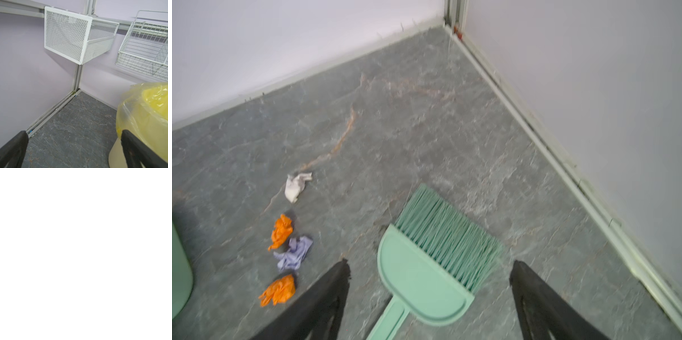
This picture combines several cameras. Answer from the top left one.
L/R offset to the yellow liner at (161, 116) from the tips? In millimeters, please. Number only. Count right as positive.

147

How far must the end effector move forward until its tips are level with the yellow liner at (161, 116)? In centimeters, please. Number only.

5.1

